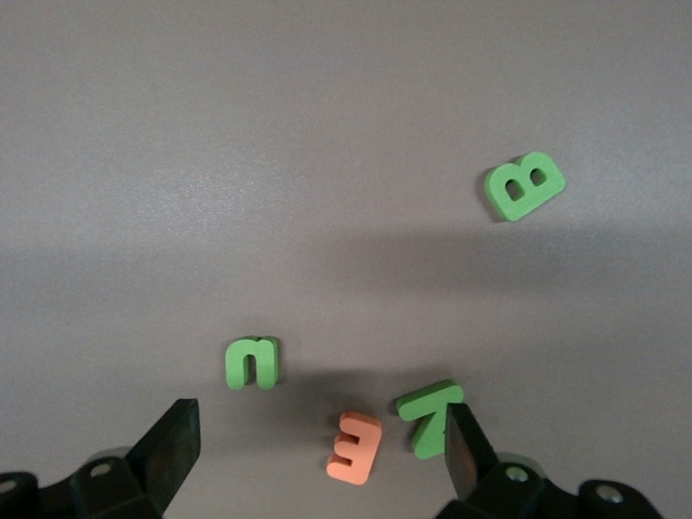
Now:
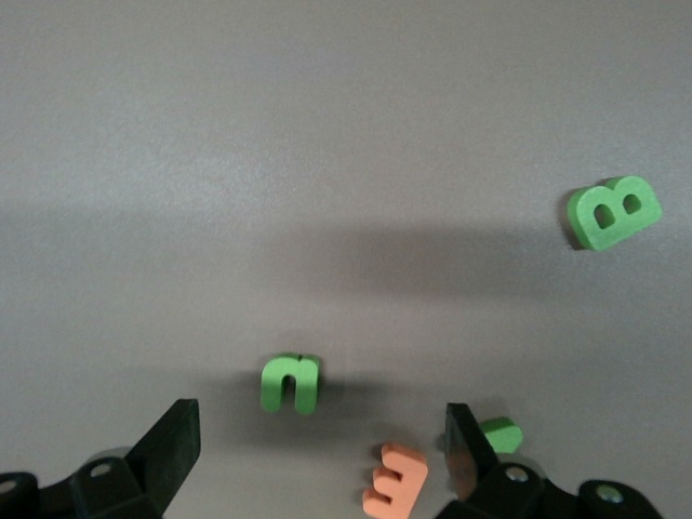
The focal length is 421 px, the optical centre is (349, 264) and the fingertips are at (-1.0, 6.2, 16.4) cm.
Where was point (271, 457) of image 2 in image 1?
[241, 432]
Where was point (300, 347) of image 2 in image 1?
[259, 331]
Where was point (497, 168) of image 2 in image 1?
[419, 154]
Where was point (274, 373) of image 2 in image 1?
[235, 354]
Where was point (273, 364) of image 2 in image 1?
[234, 347]
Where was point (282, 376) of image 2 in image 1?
[243, 356]
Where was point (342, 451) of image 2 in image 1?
[303, 421]
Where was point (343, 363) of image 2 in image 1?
[299, 344]
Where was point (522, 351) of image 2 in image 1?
[459, 325]
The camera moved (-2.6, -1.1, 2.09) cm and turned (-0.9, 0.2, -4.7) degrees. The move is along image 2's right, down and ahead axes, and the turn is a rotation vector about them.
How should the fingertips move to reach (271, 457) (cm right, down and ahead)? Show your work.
Match in image 1: (241, 432)
Lens distortion: small
Corrected for the turn = (241, 432) rotated by (0.9, -0.2, 4.7) degrees = (227, 415)
Parallax in x = 227 - 271 = -44 px
Pixels from centre = 227 - 349 = -122 px
Depth = (focal length * move right - pixels from centre * move ahead) / parallax = (421 * (-2.6) - (-122) * 2.09) / (-44) = (-1094.6 - (-254.98)) / (-44) = -839.62 / (-44) = 19.1 cm
Right of the camera = (x - centre x) * depth / focal length = (271 - 349) * 19.1 / 421 = -3.5 cm
Down from the camera = (y - centre y) * depth / focal length = (457 - 264) * 19.1 / 421 = 8.8 cm
Offset = (right, down, depth) - fingertips = (-3.5, 8.8, 19.1) - (-1.0, 6.2, 16.4) = (-2.5, 2.6, 2.7) cm
Would closing now pinch that exact spot? no
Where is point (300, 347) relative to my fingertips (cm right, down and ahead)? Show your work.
Match in image 1: (259, 331)
Lens distortion: small
Corrected for the turn = (259, 331) rotated by (0.9, -0.2, 4.7) degrees = (253, 317)
Parallax in x = 253 - 300 = -47 px
Pixels from centre = 253 - 349 = -96 px
Depth = (focal length * move right - pixels from centre * move ahead) / parallax = (421 * (-2.6) - (-96) * 2.09) / (-47) = (-1094.6 - (-200.64)) / (-47) = -893.96 / (-47) = 19.0 cm
Right of the camera = (x - centre x) * depth / focal length = (300 - 349) * 19.0 / 421 = -2.2 cm
Down from the camera = (y - centre y) * depth / focal length = (347 - 264) * 19.0 / 421 = 3.7 cm
Offset = (right, down, depth) - fingertips = (-2.2, 3.7, 19.0) - (-1.0, 6.2, 16.4) = (-1.2, -2.5, 2.6) cm
Would closing now pinch that exact spot? no
